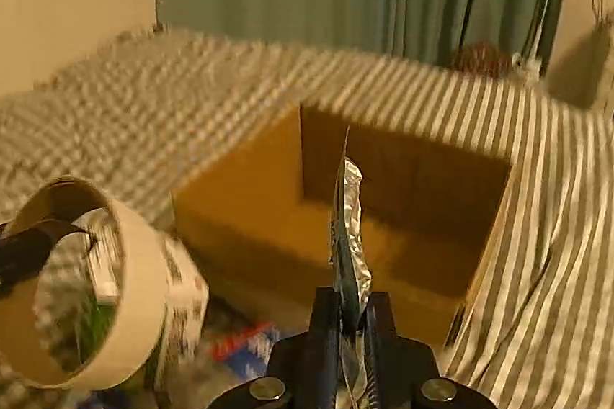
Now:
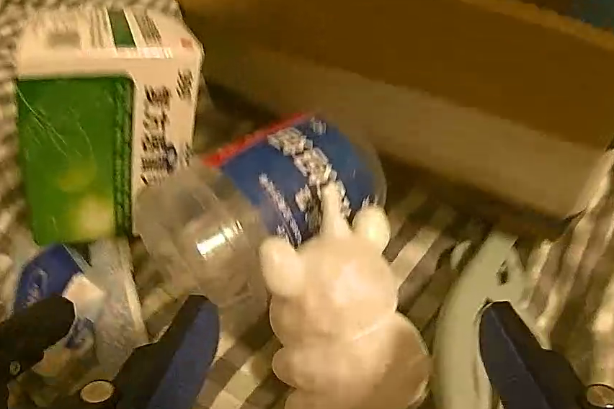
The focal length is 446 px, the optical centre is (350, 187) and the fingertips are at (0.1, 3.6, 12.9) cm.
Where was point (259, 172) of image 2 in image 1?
[244, 362]
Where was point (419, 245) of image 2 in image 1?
[338, 399]
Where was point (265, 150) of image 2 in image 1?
[248, 351]
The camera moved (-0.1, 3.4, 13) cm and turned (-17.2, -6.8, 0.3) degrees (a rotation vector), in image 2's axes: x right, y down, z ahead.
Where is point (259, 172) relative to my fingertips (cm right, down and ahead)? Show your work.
In image 1: (244, 362)
Lens distortion: too large to triangulate
Depth: about 15.2 cm
Right of the camera = (x - centre x) * depth / focal length = (259 - 350) * 15.2 / 446 = -3.1 cm
Down from the camera = (y - centre y) * depth / focal length = (172 - 187) * 15.2 / 446 = -0.5 cm
From the fingertips = (right, down, depth) - fingertips = (-3.1, -0.5, 15.2) - (0.1, 3.6, 12.9) = (-3.2, -4.1, 2.3) cm
Would closing now pinch that exact spot? no
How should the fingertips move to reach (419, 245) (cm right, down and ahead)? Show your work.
In image 1: (338, 399)
Lens distortion: large, but it mostly cancels out here
Without the rotation = (338, 399) rotated by (17.2, 6.8, -0.3) degrees = (391, 252)
Parallax in x = 391 - 419 = -28 px
Pixels from centre = 391 - 350 = 41 px
Depth = (focal length * move right - pixels from centre * move ahead) / parallax = (446 * (-0.1) - 41 * 13) / (-28) = (-44.6 - 533) / (-28) = -577.6 / (-28) = 20.6 cm
Right of the camera = (x - centre x) * depth / focal length = (419 - 350) * 20.6 / 446 = 3.2 cm
Down from the camera = (y - centre y) * depth / focal length = (245 - 187) * 20.6 / 446 = 2.7 cm
From the fingertips = (right, down, depth) - fingertips = (3.2, 2.7, 20.6) - (0.1, 3.6, 12.9) = (3.1, -0.9, 7.7) cm
Would closing now pinch that exact spot? no
